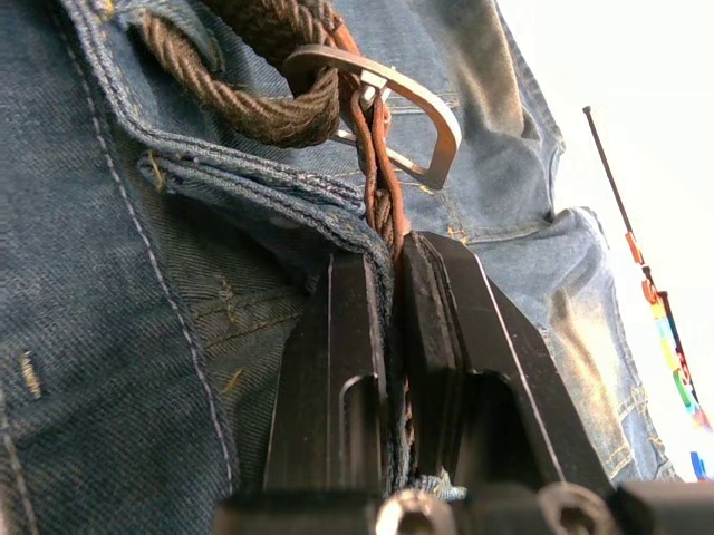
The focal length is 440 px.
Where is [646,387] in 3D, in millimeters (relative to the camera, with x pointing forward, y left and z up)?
(408, -277, -117)

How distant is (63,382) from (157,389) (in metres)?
0.017

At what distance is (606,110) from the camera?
56.8 cm

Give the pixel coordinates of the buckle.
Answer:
(391, 106)

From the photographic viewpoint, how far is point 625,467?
0.872ft

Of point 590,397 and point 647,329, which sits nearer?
point 590,397

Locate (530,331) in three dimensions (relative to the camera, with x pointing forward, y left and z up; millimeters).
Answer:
(67, -27, -10)

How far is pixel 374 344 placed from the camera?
0.063m

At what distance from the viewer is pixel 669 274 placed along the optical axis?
0.553 meters

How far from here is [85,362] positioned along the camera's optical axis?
0.086 metres

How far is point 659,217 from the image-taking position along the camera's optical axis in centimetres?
55.1

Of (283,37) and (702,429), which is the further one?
(702,429)

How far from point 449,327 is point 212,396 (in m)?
0.059

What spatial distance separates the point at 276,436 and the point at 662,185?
2.104 feet

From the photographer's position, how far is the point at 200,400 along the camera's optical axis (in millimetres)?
96

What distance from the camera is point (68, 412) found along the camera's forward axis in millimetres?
82

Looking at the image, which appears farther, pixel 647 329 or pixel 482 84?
pixel 647 329

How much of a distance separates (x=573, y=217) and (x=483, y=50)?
128 millimetres
